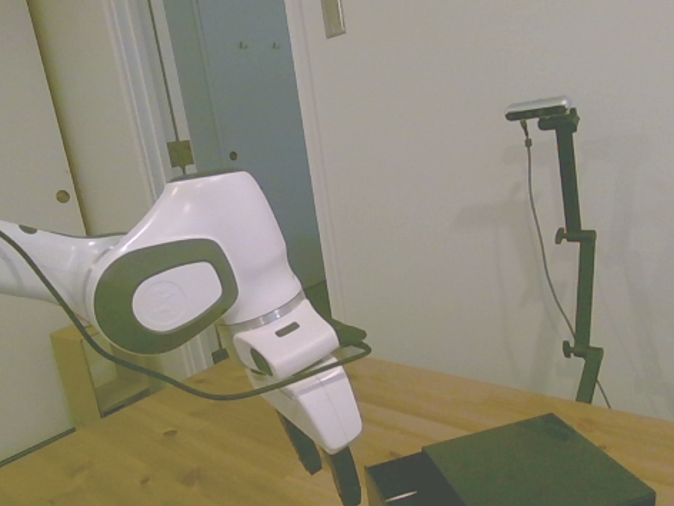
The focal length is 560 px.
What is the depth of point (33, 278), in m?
0.49
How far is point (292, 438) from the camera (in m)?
0.62
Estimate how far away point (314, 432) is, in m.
0.49
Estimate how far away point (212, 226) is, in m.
0.47
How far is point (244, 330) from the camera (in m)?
0.50
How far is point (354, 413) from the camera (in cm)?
48.4
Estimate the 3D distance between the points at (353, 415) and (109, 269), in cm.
23.0
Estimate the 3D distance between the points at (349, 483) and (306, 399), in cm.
13.2
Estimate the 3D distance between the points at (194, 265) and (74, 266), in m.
0.14
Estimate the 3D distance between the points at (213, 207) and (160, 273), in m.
0.07
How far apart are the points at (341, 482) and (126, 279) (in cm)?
27.7
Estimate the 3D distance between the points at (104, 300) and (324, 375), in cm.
18.2
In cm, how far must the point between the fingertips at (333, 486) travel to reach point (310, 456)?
4.5
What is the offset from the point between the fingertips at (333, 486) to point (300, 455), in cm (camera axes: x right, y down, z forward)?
-3.7, -2.6, 2.2
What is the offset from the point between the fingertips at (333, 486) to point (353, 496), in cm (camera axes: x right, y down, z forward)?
2.2, -0.7, -4.6
